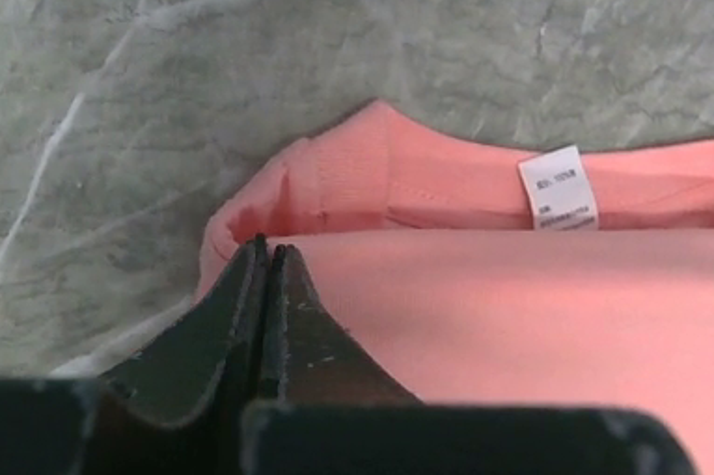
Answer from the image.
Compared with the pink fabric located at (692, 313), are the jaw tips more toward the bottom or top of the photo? Top
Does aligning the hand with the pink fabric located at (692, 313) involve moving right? Yes
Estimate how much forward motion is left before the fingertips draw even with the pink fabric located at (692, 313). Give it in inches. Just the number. 1.1
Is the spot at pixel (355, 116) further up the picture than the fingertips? Yes
